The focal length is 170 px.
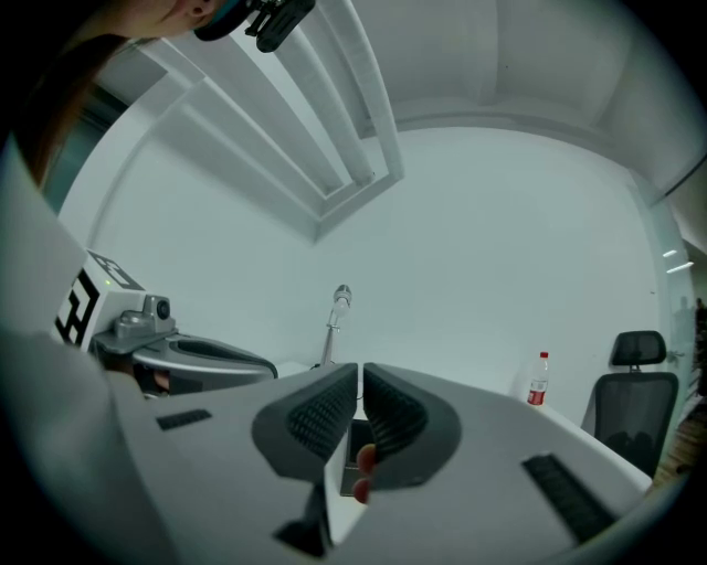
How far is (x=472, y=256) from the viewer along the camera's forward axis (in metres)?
0.640

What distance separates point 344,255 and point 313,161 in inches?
23.62

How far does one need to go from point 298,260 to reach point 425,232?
0.672 metres

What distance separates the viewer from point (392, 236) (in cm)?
80.3

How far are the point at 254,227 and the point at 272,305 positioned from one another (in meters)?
0.358

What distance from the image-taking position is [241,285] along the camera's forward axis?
59.2 centimetres

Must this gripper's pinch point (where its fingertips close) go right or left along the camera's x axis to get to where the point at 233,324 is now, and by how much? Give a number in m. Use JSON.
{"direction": "left", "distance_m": 0.474}

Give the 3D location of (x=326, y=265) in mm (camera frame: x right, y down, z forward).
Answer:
(-168, -90, 917)

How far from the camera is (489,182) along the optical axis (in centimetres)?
65.8

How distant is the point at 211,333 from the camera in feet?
1.553

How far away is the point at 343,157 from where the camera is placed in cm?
78.0

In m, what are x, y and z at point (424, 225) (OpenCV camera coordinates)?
(0.329, -0.270, 0.751)

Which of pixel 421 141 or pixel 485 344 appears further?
pixel 421 141

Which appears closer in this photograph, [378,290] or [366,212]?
[378,290]

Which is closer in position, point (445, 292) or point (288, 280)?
point (445, 292)

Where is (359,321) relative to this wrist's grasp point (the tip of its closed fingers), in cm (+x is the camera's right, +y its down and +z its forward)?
(2.1, 13.7, 66.7)

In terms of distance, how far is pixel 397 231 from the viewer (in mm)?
799

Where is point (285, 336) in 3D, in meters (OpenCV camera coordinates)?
(-0.365, 0.281, 0.797)

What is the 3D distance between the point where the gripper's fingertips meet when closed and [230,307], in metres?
0.653

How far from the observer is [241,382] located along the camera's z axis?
0.295ft

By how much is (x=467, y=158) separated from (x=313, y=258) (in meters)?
1.098

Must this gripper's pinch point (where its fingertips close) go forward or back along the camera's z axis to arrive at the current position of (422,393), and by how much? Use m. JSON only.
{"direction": "back", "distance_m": 0.046}

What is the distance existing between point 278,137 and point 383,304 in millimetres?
1010

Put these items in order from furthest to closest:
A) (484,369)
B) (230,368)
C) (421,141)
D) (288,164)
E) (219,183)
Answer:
(421,141), (288,164), (484,369), (219,183), (230,368)

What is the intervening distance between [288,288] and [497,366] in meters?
1.016

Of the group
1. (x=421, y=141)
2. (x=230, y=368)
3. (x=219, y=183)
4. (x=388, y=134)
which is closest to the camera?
(x=230, y=368)

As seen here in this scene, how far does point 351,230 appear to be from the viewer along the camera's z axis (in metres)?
0.903
